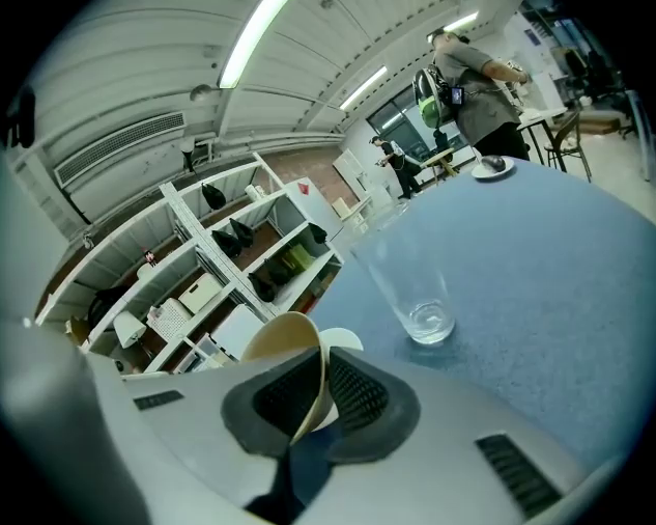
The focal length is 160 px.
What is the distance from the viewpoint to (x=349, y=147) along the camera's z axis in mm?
3947

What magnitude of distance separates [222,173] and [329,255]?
1309mm

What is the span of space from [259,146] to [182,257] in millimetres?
2011

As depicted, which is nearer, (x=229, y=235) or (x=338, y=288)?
(x=338, y=288)

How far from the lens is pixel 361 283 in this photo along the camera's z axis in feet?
1.093

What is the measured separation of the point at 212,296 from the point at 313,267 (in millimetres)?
999

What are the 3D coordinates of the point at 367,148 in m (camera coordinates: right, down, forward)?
(1.096, -3.175, 3.740)

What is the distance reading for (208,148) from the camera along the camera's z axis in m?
1.320

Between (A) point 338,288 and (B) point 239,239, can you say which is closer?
(A) point 338,288

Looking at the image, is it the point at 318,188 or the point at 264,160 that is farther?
the point at 318,188

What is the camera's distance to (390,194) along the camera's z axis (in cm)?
411.2

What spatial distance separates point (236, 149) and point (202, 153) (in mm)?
460

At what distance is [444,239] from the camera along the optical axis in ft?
0.823

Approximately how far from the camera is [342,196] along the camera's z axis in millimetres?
3297

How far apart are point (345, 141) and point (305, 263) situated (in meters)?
4.213

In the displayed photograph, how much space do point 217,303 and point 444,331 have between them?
1158 millimetres

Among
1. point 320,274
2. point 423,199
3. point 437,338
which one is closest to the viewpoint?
point 437,338

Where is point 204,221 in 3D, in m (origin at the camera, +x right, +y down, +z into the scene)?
(-1.385, -0.469, 1.456)

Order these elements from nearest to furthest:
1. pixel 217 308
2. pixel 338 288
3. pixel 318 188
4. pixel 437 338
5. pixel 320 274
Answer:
1. pixel 437 338
2. pixel 338 288
3. pixel 217 308
4. pixel 320 274
5. pixel 318 188

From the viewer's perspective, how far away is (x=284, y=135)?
2.132 meters

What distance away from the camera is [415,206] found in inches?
19.39

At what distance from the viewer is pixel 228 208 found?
1.673 meters

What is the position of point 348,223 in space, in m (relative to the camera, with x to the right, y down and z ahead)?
(0.297, -0.559, 2.188)
